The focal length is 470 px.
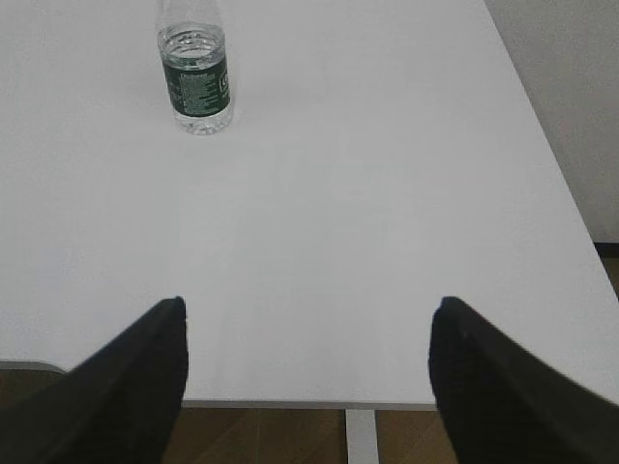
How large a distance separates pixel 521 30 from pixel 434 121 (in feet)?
1.130

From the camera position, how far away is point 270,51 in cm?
57.5

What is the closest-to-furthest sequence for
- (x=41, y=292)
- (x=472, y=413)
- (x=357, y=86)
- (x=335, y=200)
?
1. (x=472, y=413)
2. (x=41, y=292)
3. (x=335, y=200)
4. (x=357, y=86)

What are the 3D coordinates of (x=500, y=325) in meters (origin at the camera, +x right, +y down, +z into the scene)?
(0.147, 0.086, 0.372)

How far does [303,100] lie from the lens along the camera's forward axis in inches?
20.65

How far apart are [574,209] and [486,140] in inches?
4.33

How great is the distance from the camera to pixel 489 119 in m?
0.524

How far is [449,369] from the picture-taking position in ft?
0.353

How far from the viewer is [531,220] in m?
0.439

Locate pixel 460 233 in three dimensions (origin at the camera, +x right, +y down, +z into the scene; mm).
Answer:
(133, 17, 425)

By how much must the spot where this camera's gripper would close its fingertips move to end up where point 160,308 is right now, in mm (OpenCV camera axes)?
(-33, -4, -14)

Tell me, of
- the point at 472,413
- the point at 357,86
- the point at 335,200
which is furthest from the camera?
the point at 357,86

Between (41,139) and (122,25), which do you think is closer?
(41,139)

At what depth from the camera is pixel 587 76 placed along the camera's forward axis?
784 millimetres

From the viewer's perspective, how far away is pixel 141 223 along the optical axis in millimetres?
410

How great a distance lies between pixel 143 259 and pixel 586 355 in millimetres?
353

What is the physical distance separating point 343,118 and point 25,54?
364 mm

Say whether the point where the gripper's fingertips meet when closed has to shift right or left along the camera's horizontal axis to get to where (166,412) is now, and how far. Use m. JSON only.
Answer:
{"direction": "left", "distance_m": 0.030}

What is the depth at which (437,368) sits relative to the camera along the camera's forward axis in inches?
4.54

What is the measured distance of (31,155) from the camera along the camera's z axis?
449 millimetres

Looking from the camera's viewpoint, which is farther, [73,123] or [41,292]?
[73,123]

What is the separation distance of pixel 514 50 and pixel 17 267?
0.742m

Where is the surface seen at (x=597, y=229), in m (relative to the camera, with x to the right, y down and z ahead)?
(0.651, 0.035, 1.091)

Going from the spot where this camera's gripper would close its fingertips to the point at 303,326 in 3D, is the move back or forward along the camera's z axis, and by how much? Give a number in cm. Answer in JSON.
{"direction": "forward", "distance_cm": 24.0}

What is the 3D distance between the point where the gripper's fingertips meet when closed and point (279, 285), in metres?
0.263

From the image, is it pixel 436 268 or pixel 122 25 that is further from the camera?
pixel 122 25

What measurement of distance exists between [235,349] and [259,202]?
13.9cm
